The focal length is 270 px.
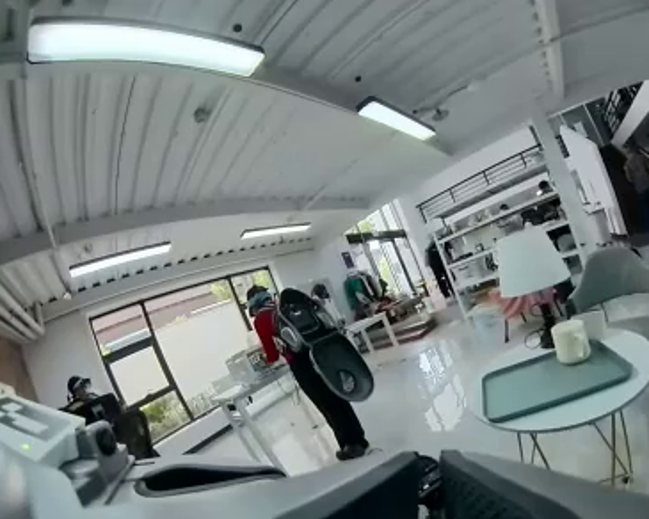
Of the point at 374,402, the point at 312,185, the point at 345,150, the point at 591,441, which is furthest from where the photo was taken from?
the point at 312,185

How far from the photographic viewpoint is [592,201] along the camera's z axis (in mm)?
3792

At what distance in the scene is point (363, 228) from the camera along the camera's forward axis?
17.589 ft

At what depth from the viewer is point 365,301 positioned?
5102 mm

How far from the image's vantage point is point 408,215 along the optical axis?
5.158 metres

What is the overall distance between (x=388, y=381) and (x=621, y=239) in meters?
4.995

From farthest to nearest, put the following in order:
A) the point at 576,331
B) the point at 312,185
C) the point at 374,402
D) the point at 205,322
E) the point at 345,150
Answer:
the point at 205,322 > the point at 312,185 > the point at 345,150 > the point at 374,402 > the point at 576,331

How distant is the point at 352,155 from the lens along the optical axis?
3.626m

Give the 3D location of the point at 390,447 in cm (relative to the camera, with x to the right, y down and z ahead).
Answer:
(40.1, 137.9, 164.5)

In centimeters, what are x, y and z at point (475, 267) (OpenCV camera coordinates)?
(216.8, 4.8, 351.8)

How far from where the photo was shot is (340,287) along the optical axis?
544.3 cm

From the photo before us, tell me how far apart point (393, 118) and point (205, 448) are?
16.494 ft

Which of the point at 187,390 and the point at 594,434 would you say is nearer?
the point at 594,434

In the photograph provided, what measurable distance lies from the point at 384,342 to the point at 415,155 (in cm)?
308.6

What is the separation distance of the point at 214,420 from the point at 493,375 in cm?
482.8

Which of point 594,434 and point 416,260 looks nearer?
point 594,434

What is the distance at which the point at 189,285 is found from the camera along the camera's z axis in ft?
15.999

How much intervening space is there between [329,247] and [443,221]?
238.1 cm

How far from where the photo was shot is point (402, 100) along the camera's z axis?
9.104 ft

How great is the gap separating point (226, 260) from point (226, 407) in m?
3.467

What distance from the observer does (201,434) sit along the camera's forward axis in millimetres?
3919

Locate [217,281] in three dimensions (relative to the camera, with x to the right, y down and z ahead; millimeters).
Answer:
(-1993, 361, 5238)
